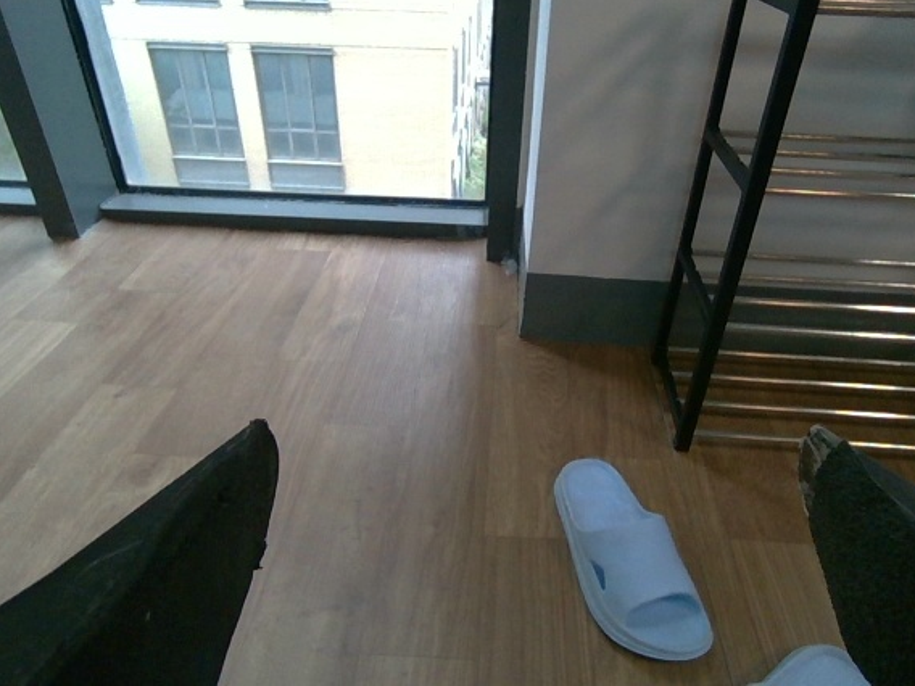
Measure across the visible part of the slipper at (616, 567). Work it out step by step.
Actual size ≈ 10.1 cm
Opposite edges: (580, 584), (672, 542)
Size in pixels = √((672 - 580)² + (584 - 542)²) = 101 px
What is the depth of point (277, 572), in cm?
64.7
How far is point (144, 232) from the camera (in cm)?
129.9
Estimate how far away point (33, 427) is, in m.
0.821
